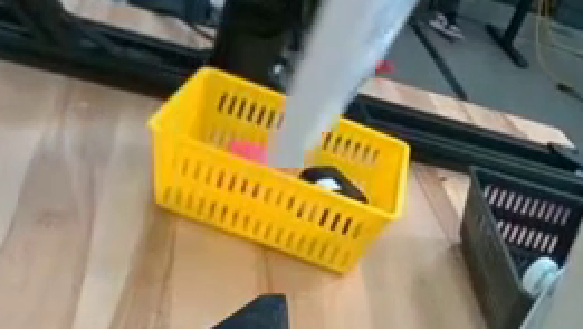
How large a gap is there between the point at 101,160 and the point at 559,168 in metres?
0.425

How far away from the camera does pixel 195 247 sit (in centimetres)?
42.5

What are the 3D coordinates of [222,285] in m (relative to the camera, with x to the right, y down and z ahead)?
(-0.036, 0.066, 0.402)

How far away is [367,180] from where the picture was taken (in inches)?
19.93

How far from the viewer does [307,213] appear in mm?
425

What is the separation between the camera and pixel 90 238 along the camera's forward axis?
0.404m

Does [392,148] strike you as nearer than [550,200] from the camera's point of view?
Yes

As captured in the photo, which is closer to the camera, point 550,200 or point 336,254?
point 336,254

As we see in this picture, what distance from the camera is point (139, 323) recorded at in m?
0.360

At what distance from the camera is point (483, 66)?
3778 mm

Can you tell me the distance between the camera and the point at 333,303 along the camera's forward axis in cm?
41.8

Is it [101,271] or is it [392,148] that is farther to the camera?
[392,148]

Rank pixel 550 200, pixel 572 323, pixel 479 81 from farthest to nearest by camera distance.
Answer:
1. pixel 479 81
2. pixel 550 200
3. pixel 572 323

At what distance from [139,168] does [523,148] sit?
38.1 cm

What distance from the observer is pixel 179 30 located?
26.26 inches

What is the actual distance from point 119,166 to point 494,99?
3085mm

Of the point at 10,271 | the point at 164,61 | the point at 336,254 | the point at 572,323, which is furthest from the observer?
the point at 164,61

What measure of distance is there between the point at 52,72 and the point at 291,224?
23.3 centimetres

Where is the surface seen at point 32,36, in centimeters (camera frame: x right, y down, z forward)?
(-18.1, -8.9, 55.0)

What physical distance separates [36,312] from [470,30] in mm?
4256

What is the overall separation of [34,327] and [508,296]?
0.256m

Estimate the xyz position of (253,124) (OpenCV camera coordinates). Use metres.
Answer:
(-0.024, -0.027, 0.518)

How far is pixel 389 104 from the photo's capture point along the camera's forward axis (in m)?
0.664
